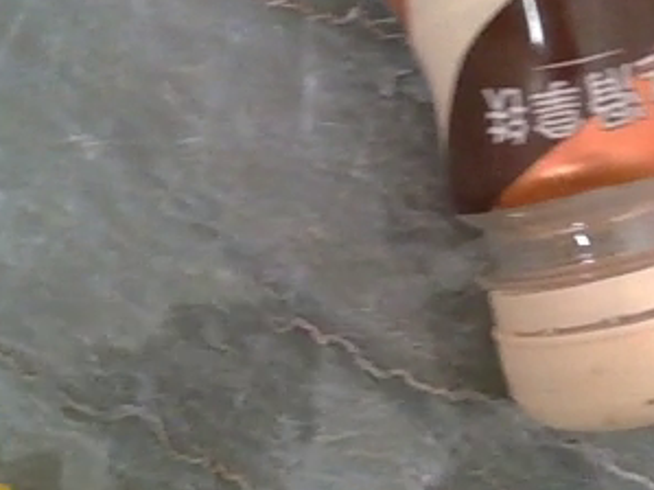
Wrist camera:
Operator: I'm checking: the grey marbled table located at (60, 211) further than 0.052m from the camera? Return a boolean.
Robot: true
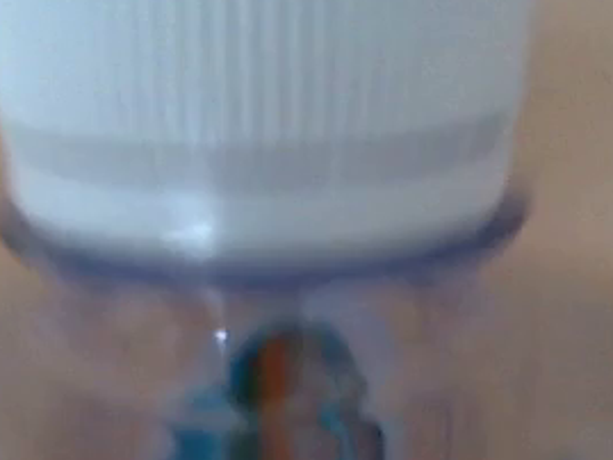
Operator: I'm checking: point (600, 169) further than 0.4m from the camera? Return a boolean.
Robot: false
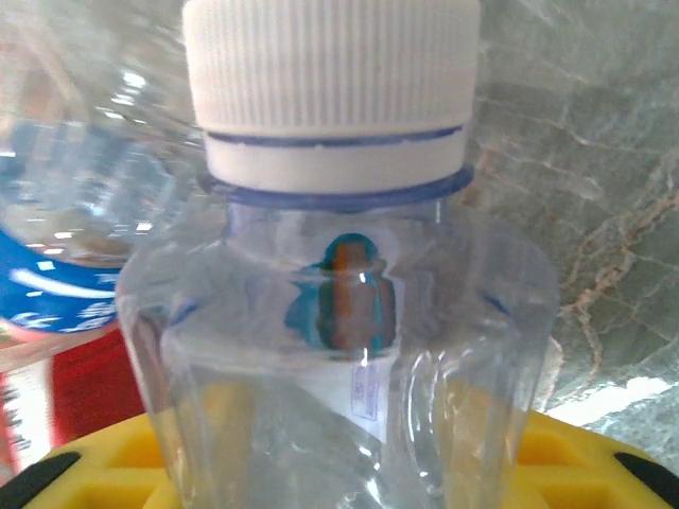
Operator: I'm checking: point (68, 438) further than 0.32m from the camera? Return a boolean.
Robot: false
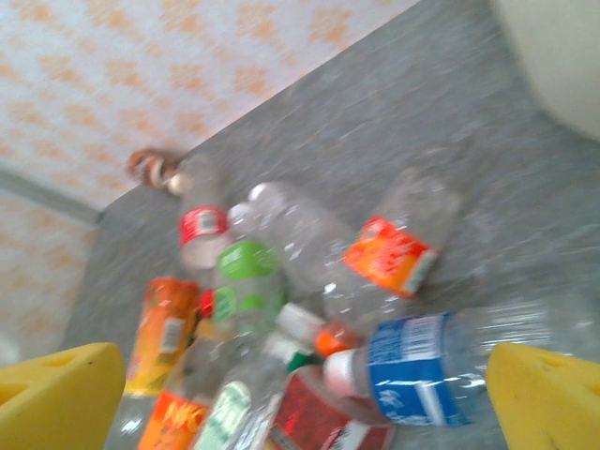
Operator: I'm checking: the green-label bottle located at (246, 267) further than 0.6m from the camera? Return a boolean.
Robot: false
